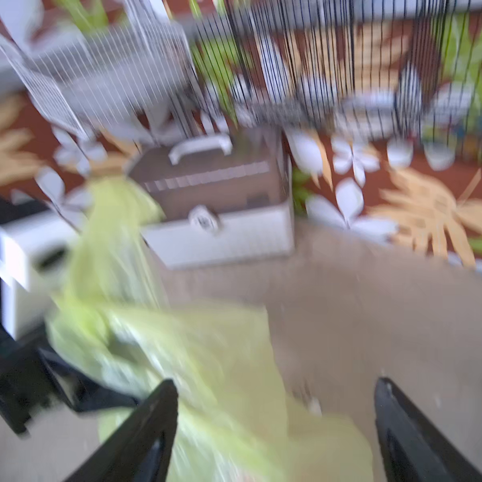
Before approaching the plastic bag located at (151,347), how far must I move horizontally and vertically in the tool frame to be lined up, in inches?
3.0 left and 1.6 down
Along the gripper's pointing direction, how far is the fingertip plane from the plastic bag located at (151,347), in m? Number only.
0.057
